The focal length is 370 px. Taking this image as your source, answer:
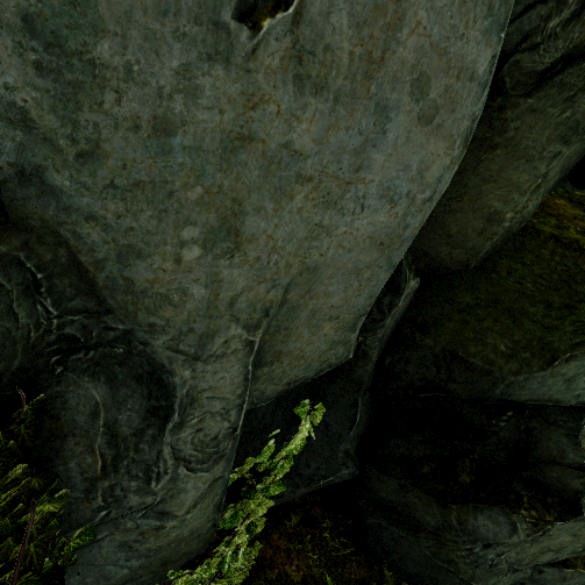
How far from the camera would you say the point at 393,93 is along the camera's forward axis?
1.64 metres

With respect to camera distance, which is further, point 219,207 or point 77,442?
point 77,442

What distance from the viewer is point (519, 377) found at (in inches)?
124

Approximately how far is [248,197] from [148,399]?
1420 mm

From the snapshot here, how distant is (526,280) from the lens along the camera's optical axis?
3219 millimetres

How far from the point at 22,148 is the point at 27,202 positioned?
0.74 ft

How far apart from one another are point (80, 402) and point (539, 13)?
11.5 feet

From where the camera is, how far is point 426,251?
332 cm

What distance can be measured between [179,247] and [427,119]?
1326 millimetres

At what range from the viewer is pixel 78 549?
8.60 feet

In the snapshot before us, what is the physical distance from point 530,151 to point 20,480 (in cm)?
389

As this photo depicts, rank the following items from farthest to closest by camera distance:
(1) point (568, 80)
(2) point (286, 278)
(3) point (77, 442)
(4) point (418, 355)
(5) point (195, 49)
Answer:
1. (4) point (418, 355)
2. (1) point (568, 80)
3. (3) point (77, 442)
4. (2) point (286, 278)
5. (5) point (195, 49)

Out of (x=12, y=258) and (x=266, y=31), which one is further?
(x=12, y=258)

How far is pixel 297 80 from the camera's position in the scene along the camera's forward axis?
4.81 ft

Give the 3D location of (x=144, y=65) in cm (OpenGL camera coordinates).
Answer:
(-53, 81, -124)

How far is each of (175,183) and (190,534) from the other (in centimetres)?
285

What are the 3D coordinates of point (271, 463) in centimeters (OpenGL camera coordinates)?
(-19, -145, -326)

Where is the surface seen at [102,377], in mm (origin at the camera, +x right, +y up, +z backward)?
(-1142, -504, -2173)

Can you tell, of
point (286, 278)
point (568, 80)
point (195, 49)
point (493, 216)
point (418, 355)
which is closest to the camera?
point (195, 49)

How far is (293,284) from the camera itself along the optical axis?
2052mm

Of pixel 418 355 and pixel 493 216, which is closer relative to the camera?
pixel 493 216

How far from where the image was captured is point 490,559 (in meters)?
4.21

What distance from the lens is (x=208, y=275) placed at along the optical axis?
5.87 ft
